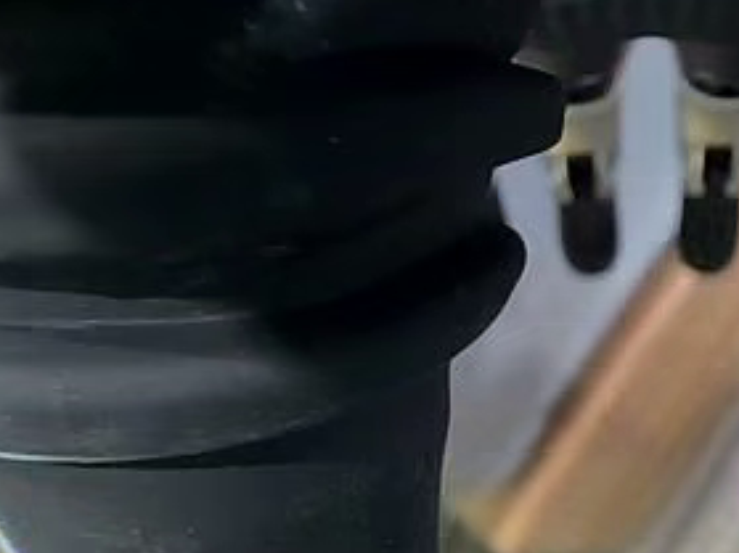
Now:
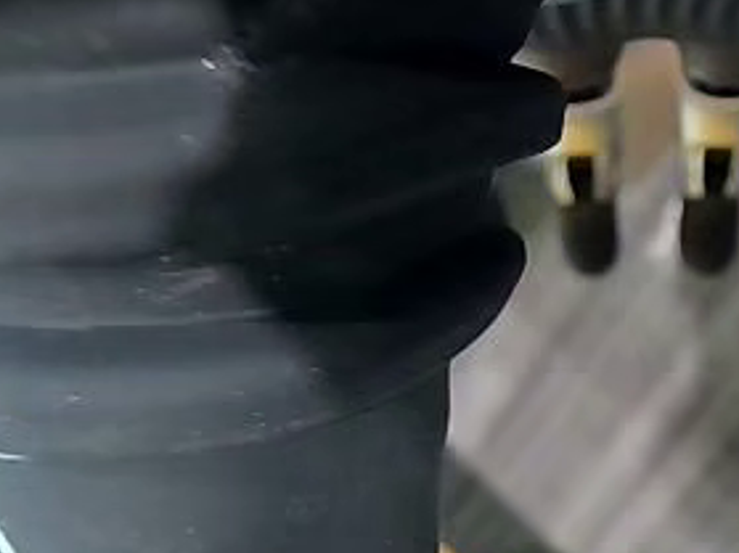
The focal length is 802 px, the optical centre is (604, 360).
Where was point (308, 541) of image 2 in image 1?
on the gripper
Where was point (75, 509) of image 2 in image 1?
on the gripper
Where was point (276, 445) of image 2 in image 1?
on the gripper
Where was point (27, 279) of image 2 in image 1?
on the gripper
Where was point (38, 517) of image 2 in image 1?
on the gripper
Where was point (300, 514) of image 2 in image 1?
on the gripper
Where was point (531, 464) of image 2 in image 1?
out of view
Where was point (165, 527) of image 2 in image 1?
on the gripper
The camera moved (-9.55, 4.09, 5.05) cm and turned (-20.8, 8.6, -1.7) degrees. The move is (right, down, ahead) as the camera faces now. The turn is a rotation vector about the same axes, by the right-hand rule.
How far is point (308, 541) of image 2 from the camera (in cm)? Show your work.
Same point in image 1: it moves with the camera, so can't triangulate
Depth ≈ 6.7 cm
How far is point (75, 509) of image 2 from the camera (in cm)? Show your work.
Same point in image 1: it moves with the camera, so can't triangulate
Depth ≈ 6.0 cm
